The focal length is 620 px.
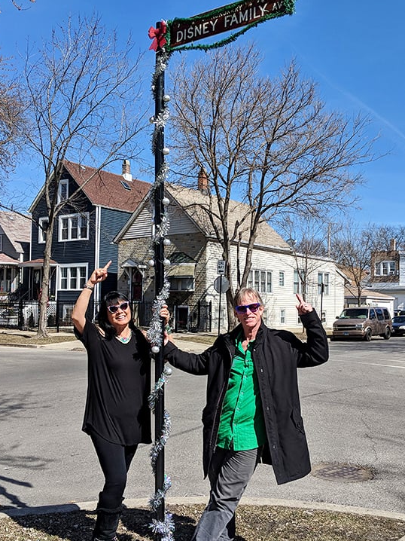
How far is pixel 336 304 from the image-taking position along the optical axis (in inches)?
1955

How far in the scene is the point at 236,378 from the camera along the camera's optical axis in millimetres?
4069

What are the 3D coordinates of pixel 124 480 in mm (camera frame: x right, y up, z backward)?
(-519, -1397, -4113)

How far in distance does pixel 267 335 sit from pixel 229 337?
264 mm

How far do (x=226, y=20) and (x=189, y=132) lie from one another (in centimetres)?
2184

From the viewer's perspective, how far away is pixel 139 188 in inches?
1818

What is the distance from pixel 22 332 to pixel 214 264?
11117mm

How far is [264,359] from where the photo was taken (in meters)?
4.05

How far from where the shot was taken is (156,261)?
4.33 m

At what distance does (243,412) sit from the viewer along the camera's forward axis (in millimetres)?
4010

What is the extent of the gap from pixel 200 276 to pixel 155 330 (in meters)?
30.1

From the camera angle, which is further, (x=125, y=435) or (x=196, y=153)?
(x=196, y=153)

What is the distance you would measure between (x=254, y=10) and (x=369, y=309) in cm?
3334

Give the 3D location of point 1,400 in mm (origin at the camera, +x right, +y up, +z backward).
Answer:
(-3803, -2461, -11684)

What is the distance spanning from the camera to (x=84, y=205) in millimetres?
40107

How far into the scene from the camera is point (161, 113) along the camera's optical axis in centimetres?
446

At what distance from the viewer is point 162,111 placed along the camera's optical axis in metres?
4.46

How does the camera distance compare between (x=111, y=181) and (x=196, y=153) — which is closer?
(x=196, y=153)

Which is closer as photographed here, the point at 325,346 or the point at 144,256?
the point at 325,346

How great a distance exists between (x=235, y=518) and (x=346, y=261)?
179 ft

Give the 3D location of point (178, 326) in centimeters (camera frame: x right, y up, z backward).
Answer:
(-136, -311, -3435)

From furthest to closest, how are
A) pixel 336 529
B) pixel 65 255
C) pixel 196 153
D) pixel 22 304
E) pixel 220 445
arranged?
pixel 65 255 → pixel 22 304 → pixel 196 153 → pixel 336 529 → pixel 220 445

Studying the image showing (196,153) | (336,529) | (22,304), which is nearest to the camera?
(336,529)
